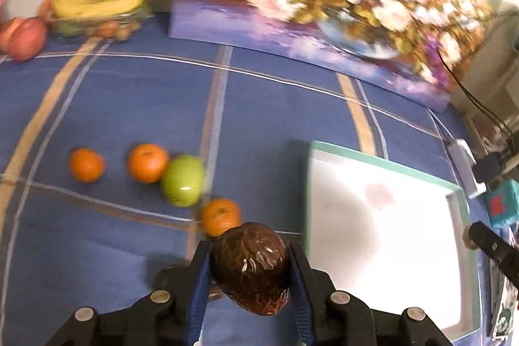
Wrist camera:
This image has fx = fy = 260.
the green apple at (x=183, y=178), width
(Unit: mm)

37mm

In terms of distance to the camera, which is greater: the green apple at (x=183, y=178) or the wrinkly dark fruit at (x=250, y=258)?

The green apple

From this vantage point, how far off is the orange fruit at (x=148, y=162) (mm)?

220mm

